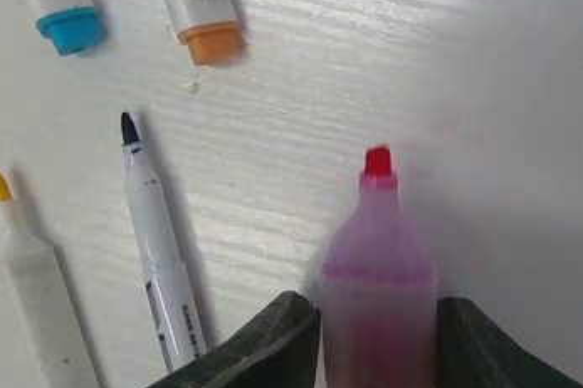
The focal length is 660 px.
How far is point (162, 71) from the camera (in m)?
0.145
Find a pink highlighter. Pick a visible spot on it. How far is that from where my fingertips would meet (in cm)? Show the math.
Where the fingertips would meet: pixel (374, 311), depth ≈ 14.9 cm
Pink highlighter: pixel (380, 274), depth ≈ 13.1 cm
Ahead = object depth − fingertip depth = 13.1 − 14.9 = -1.8 cm
Right of the fingertips ≈ 0.1 cm
Down from the fingertips ≈ -0.9 cm
Total distance = √(ahead² + right² + down²) = √((-1.8)² + 0.1² + (-0.9)²) = 2.0 cm
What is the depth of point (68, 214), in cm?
15.8
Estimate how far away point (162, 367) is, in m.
0.165
